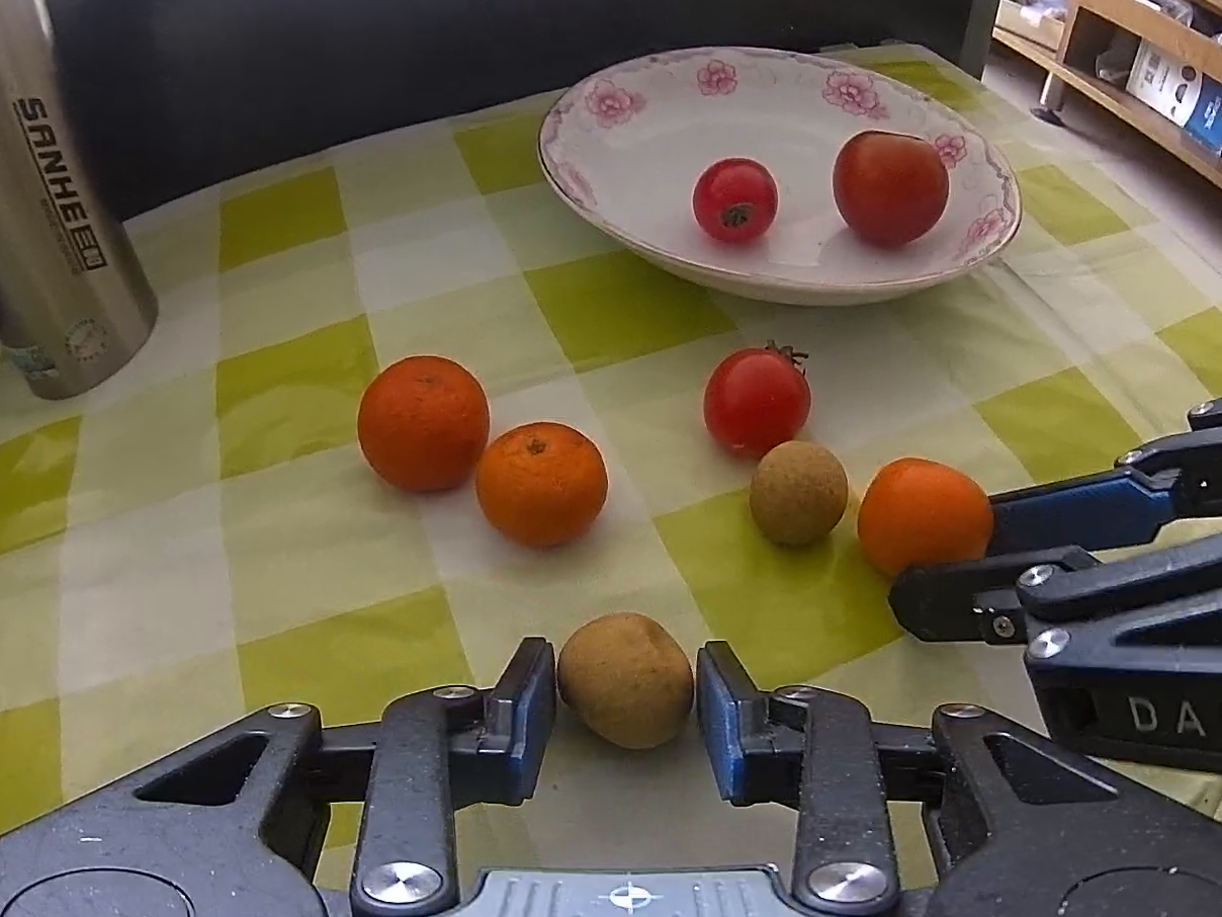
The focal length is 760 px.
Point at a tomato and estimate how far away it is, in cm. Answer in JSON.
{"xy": [756, 416], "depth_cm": 19.5}
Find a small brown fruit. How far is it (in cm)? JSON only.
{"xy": [624, 692], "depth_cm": 13.6}
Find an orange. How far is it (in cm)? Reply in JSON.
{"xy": [926, 515], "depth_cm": 16.6}
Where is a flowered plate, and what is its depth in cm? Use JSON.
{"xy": [632, 105], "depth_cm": 29.2}
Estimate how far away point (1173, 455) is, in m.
0.14
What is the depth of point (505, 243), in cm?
26.4
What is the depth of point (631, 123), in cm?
29.1
